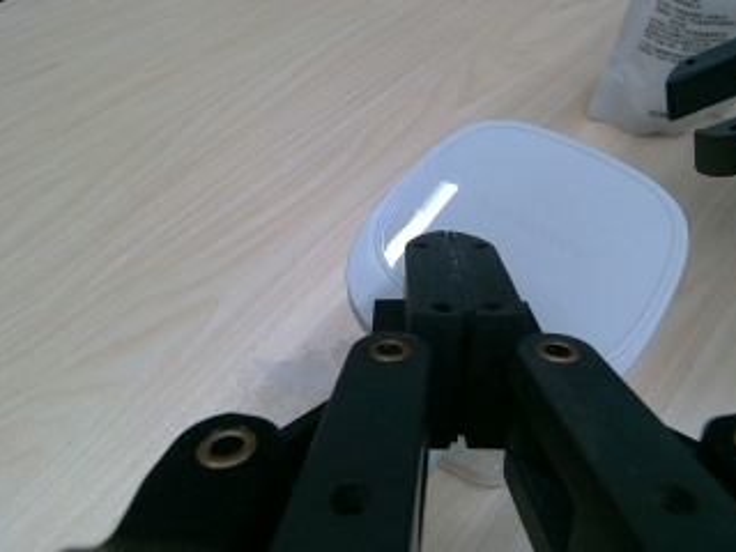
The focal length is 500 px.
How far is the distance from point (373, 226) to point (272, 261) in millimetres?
160

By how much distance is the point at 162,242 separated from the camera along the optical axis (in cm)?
27.7

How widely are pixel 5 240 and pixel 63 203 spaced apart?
3.4 cm

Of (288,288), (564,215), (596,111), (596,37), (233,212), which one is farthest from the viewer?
(596,37)

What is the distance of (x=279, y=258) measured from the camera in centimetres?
26.8

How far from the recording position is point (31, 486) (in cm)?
20.9

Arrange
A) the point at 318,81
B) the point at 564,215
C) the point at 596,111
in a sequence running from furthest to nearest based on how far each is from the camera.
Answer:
the point at 318,81 > the point at 596,111 > the point at 564,215

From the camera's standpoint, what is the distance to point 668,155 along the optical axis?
300 mm

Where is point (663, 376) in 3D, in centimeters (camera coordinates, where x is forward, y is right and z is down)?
(21.9, 13.7, 4.6)

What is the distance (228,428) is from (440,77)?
338mm

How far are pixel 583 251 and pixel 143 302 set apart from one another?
213mm

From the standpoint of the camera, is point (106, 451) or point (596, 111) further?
point (596, 111)

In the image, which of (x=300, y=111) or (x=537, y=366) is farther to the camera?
(x=300, y=111)

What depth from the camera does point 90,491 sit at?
8.16 inches

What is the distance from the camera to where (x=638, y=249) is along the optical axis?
0.400ft

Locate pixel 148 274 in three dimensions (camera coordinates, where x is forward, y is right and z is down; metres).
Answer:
(0.265, -0.111, -0.001)

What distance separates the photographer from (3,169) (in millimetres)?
314

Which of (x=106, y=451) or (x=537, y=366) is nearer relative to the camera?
(x=537, y=366)

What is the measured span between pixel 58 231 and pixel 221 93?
138mm

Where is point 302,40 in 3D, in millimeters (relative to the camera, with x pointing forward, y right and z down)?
(384, -49, -179)

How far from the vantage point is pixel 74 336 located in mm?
247

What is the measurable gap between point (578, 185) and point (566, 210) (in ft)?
0.034

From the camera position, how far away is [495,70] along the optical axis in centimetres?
35.6
